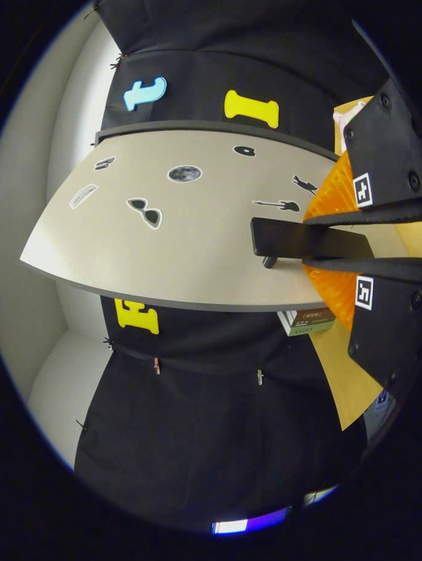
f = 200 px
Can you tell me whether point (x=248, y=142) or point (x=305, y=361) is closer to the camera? point (x=248, y=142)
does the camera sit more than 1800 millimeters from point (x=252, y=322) nope
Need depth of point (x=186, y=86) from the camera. 586 millimeters
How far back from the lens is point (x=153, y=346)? 1151 millimeters
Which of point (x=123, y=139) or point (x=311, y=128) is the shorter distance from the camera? point (x=123, y=139)
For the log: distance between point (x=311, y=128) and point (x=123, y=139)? 1003 millimeters
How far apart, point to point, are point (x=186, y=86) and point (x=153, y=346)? 1437 millimeters
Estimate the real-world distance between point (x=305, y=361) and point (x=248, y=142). 1323 millimeters
